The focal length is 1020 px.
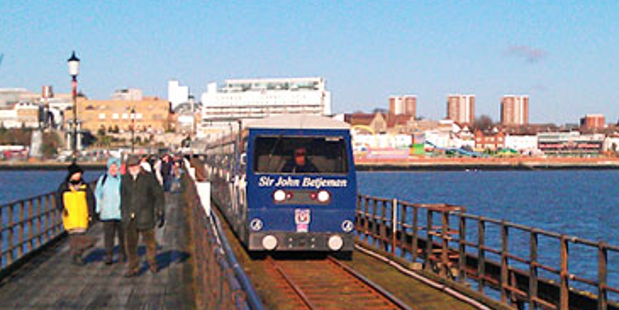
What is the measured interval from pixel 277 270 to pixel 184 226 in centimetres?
1147

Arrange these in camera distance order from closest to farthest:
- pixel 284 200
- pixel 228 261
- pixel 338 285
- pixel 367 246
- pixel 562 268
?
pixel 228 261 < pixel 562 268 < pixel 338 285 < pixel 284 200 < pixel 367 246

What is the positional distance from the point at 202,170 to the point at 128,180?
37.3 metres

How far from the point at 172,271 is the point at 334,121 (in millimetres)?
5253

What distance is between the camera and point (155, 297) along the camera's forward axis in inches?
613

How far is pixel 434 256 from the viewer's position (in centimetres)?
2183

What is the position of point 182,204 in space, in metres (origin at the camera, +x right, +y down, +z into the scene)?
(-5.41, 2.10, 43.79)

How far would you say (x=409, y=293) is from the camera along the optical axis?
16.9m

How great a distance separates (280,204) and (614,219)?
185 ft

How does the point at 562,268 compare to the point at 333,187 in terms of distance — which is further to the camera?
the point at 333,187

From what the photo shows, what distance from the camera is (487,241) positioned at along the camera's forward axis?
53.2 meters

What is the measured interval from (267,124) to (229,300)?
15341 mm

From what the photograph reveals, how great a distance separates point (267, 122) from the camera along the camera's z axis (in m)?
22.1

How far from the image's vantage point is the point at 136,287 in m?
16.7

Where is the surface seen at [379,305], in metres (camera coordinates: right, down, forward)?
(1.05, 2.28, 15.36)

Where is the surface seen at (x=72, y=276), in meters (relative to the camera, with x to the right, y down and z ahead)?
(-4.18, 2.15, 18.24)

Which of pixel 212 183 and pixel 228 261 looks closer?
pixel 228 261

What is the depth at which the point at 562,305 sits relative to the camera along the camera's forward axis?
1299 centimetres

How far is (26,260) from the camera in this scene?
67.3 feet

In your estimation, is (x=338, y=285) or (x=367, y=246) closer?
(x=338, y=285)

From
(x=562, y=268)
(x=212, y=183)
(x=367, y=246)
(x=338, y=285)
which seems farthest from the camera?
(x=212, y=183)

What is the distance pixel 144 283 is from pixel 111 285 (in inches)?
21.9

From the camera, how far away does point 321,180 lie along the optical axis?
21.2 metres
